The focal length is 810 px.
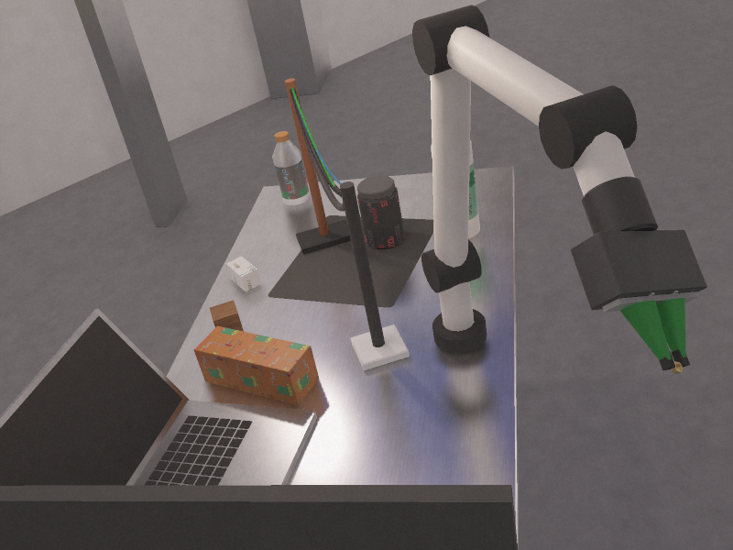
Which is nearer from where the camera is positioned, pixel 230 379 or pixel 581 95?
pixel 581 95

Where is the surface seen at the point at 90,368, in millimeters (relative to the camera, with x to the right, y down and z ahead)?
(-404, 136, 1185)

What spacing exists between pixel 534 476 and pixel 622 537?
0.27 metres

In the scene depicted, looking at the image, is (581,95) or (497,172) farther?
(497,172)

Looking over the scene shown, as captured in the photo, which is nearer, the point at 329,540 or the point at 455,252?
the point at 329,540

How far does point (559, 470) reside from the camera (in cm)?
206.1

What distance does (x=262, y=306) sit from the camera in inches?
59.42

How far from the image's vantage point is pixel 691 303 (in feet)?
8.26

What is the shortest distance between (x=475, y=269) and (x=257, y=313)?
455 mm

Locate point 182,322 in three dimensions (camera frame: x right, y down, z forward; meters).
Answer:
(-0.658, 0.169, 2.903)

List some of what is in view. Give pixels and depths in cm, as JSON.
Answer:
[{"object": "box", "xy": [257, 364], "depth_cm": 125.4}, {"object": "jar", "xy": [380, 212], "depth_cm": 155.1}, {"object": "bottle", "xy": [289, 170], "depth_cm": 177.8}]

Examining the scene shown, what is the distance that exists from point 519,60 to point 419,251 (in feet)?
2.38

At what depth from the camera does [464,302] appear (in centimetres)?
126.8

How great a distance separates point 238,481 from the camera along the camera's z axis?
1.14 m

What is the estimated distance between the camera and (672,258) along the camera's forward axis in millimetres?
766

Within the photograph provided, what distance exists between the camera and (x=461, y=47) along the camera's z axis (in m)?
0.93

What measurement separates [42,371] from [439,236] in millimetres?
591

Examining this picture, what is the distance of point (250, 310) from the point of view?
1506mm
